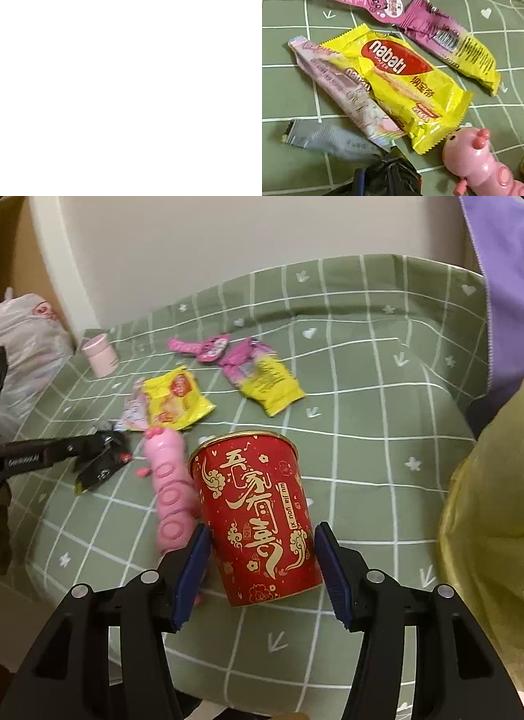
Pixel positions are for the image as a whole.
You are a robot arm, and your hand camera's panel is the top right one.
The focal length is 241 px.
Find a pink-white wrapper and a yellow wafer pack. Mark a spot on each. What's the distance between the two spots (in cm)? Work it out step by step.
Pink-white wrapper: pixel (345, 96), depth: about 16.5 cm
Yellow wafer pack: pixel (403, 88), depth: about 18.8 cm
Gap in the image plane: about 4.4 cm
Depth gap = 18.8 - 16.5 = 2.3 cm
Total distance = sqrt(gap in the image plane^2 + depth gap^2) = sqrt(4.4^2 + 2.3^2) = 5.0 cm
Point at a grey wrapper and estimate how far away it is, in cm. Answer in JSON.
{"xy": [329, 141], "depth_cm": 14.1}
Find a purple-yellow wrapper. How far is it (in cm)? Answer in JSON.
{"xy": [454, 45], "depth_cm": 23.9}
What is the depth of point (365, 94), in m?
0.165
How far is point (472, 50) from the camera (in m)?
0.232
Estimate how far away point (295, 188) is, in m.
0.134
